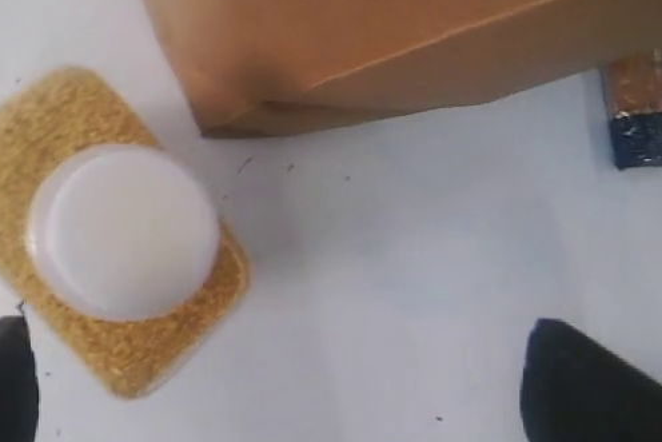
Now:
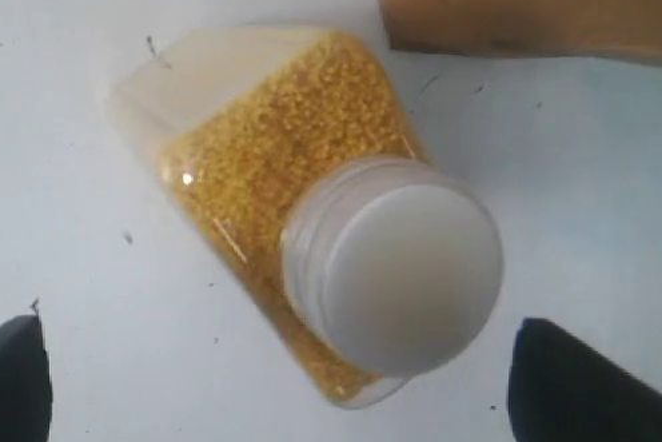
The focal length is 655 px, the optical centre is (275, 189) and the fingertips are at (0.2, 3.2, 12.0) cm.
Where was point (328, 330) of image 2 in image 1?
[69, 282]
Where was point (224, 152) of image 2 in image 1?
out of view
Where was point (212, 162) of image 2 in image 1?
out of view
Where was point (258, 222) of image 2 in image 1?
[15, 223]
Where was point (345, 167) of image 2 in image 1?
[75, 154]
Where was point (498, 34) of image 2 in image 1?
[262, 91]
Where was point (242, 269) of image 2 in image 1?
[5, 269]
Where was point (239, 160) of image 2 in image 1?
out of view
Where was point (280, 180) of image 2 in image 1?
[31, 183]
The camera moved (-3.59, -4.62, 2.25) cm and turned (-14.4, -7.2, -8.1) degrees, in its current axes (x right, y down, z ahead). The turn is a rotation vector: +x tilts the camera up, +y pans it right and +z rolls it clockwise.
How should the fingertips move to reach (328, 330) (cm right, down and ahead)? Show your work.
Match in image 1: (69, 282)
Lens distortion: small
Without the rotation = (69, 282) rotated by (14.4, 7.2, 8.1) degrees = (157, 93)
Shift in y = 93 - 330 = -237 px
Pixels from centre = 93 - 189 = -96 px
Depth = (focal length * move down - pixels from centre * move ahead) / shift = (655 * (-4.62) - (-96) * 2.25) / (-237) = (-3026.1 - (-216)) / (-237) = -2810.1 / (-237) = 11.9 cm
Right of the camera = (x - centre x) * depth / focal length = (328 - 275) * 11.9 / 655 = 1.0 cm
Down from the camera = (y - centre y) * depth / focal length = (330 - 189) * 11.9 / 655 = 2.6 cm
Offset = (right, down, depth) - fingertips = (1.0, 2.6, 11.9) - (0.2, 3.2, 12.0) = (0.8, -0.6, -0.1) cm
Would the fingertips close on that exact spot? yes
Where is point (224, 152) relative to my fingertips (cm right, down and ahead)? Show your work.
Match in image 1: out of view, so can't triangulate
Depth by eye ≈ 13.2 cm
Right of the camera = (x - centre x) * depth / focal length = (224 - 275) * 13.2 / 655 = -1.0 cm
Down from the camera = (y - centre y) * depth / focal length = (152 - 189) * 13.2 / 655 = -0.7 cm
Offset = (right, down, depth) - fingertips = (-1.0, -0.7, 13.2) - (0.2, 3.2, 12.0) = (-1.2, -3.9, 1.2) cm
Would the fingertips close on that exact spot? no
